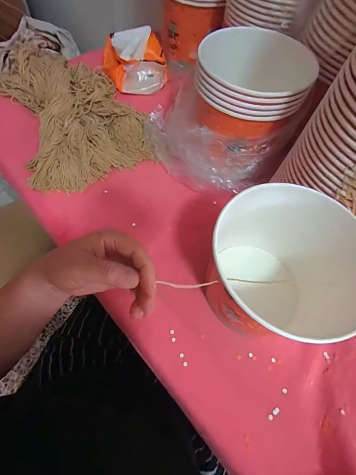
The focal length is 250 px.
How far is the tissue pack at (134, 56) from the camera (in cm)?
53.2
